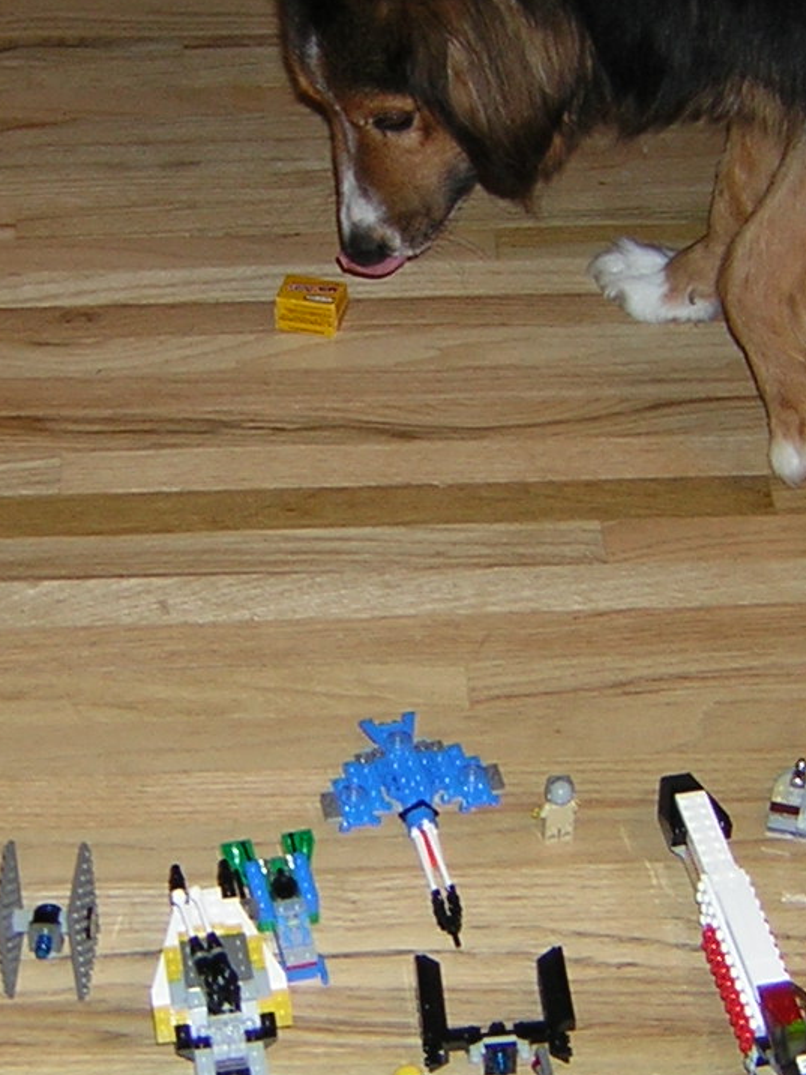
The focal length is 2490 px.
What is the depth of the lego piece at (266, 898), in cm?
126.0
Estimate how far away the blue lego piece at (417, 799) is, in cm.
130.4
